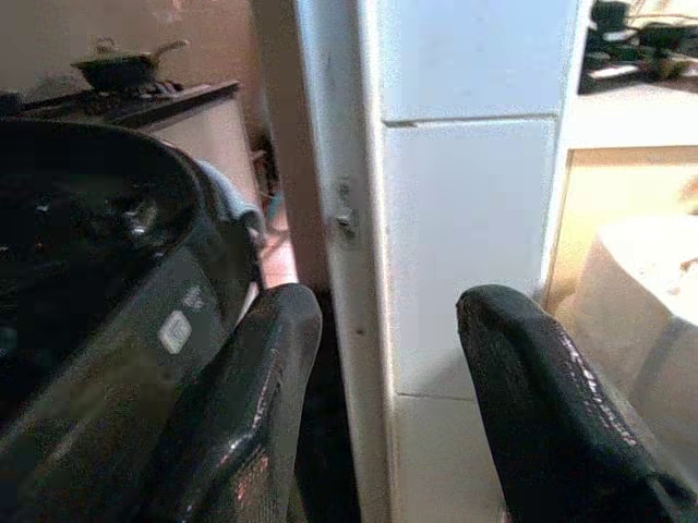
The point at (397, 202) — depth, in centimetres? 35.4 centimetres
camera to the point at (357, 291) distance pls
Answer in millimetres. 402 millimetres
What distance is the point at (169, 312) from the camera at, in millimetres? 192 millimetres
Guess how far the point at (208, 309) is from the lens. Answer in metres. 0.219 metres
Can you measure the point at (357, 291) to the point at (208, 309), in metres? 0.198 metres
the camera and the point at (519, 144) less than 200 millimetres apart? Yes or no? no
